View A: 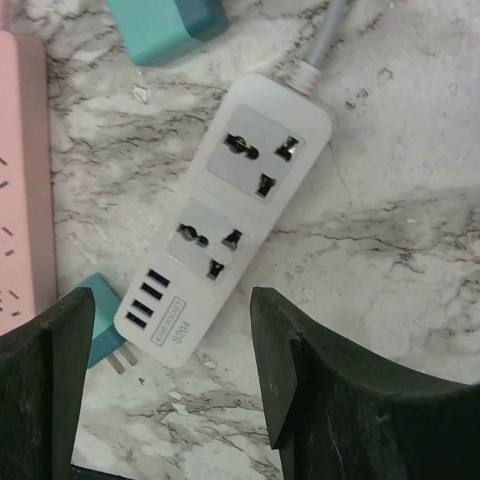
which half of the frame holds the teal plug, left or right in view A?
left
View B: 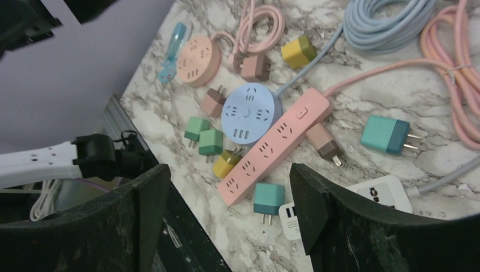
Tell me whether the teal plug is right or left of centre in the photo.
right
